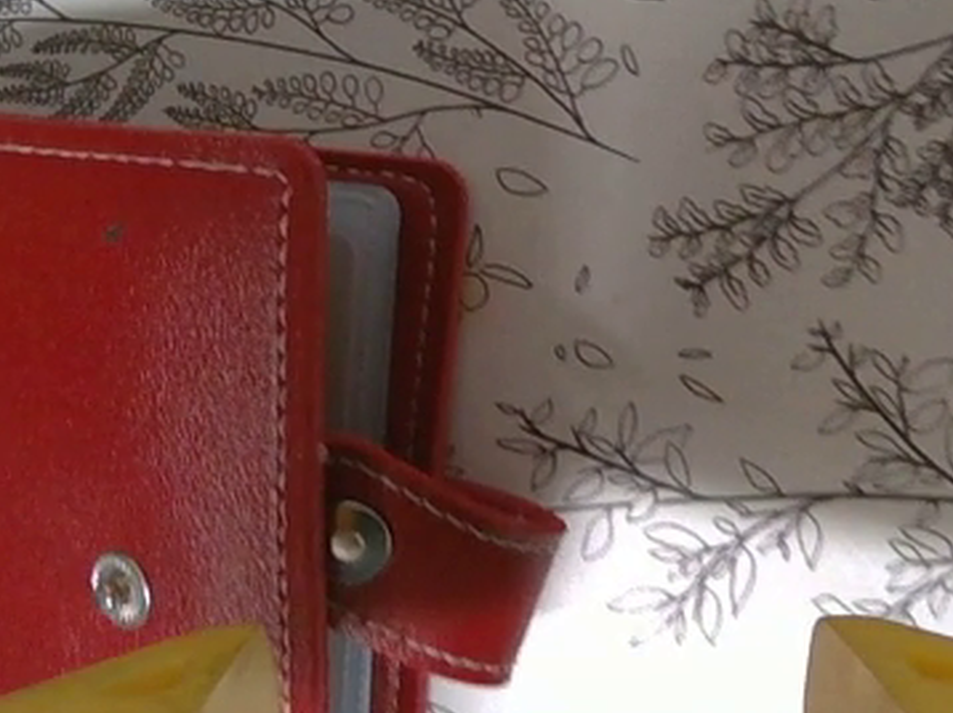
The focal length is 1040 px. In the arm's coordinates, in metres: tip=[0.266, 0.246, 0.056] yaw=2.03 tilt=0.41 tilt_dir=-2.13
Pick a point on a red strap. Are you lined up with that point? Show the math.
Red strap: pixel (448, 607)
Where the gripper would land: (611, 520)
Gap right in the image ≈ -0.015 m
Gap up in the image ≈ -0.003 m
Image right, in the arm's axes = (cos(yaw), sin(yaw)) = (cos(2.03), sin(2.03)) = (-0.443, 0.896)
Image up, in the arm's axes = (-sin(yaw), cos(yaw)) = (-0.896, -0.443)
Move = gap right × image right + gap up × image up = -0.015 × (-0.443, 0.896) + (-0.003) × (-0.896, -0.443) = (0.009, -0.012) m
Target = tip + move = (0.266, 0.246) + (0.009, -0.012) = (0.275, 0.234) m
Distance to move = √(0.009² + (-0.012)²) = 0.015 m
Lined up (within 0.02 m)? 0.015 < 0.02, so yes
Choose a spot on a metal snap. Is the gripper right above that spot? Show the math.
Metal snap: pixel (115, 578)
Where the gripper would land: (611, 520)
Gap right in the image ≈ -0.051 m
Gap up in the image ≈ 0.000 m
Image right, in the arm's axes = (cos(yaw), sin(yaw)) = (cos(2.03), sin(2.03)) = (-0.443, 0.896)
Image up, in the arm's axes = (-sin(yaw), cos(yaw)) = (-0.896, -0.443)
Move = gap right × image right + gap up × image up = -0.051 × (-0.443, 0.896) + 0.000 × (-0.896, -0.443) = (0.023, -0.046) m
Target = tip + move = (0.266, 0.246) + (0.023, -0.046) = (0.289, 0.200) m
Distance to move = √(0.023² + (-0.046)²) = 0.051 m
Lined up (within 0.02 m)? 0.051 ≥ 0.02, so no
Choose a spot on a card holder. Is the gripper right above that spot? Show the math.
Card holder: pixel (123, 474)
Where the gripper would land: (611, 520)
Gap right in the image ≈ -0.049 m
Gap up in the image ≈ 0.012 m
Image right, in the arm's axes = (cos(yaw), sin(yaw)) = (cos(2.03), sin(2.03)) = (-0.443, 0.896)
Image up, in the arm's axes = (-sin(yaw), cos(yaw)) = (-0.896, -0.443)
Move = gap right × image right + gap up × image up = -0.049 × (-0.443, 0.896) + 0.012 × (-0.896, -0.443) = (0.011, -0.049) m
Target = tip + move = (0.266, 0.246) + (0.011, -0.049) = (0.277, 0.197) m
Distance to move = √(0.011² + (-0.049)²) = 0.050 m
Lined up (within 0.02 m)? 0.050 ≥ 0.02, so no
